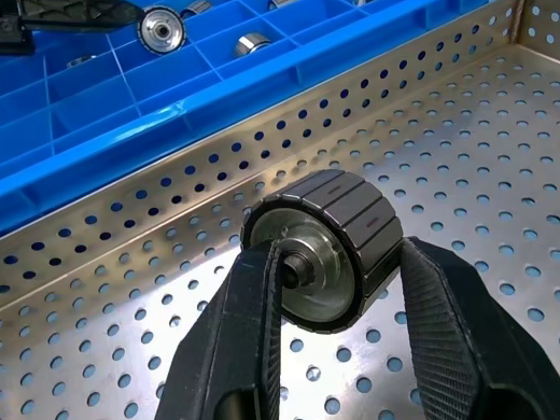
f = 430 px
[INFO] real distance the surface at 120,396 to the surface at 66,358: 4 centimeters.
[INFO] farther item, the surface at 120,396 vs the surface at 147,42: The surface at 147,42.
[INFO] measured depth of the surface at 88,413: 19 centimeters.
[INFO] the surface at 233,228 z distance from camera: 25 centimeters.
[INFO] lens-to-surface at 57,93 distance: 35 centimeters.
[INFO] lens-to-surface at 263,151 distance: 26 centimeters.
